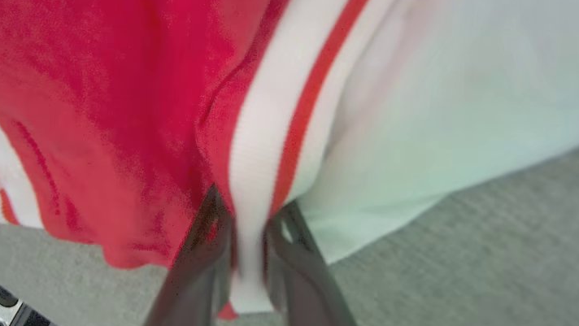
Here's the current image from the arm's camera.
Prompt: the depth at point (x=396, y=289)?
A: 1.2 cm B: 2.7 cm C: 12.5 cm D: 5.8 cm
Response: C

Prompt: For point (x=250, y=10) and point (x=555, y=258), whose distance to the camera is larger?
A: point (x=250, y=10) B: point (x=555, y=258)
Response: B

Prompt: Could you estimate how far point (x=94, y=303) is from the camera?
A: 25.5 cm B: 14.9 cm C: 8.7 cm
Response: B

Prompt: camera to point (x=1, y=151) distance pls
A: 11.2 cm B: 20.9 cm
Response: A

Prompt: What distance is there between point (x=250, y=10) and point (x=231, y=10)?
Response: 0.4 cm

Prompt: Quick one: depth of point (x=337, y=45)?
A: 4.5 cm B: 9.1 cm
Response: B

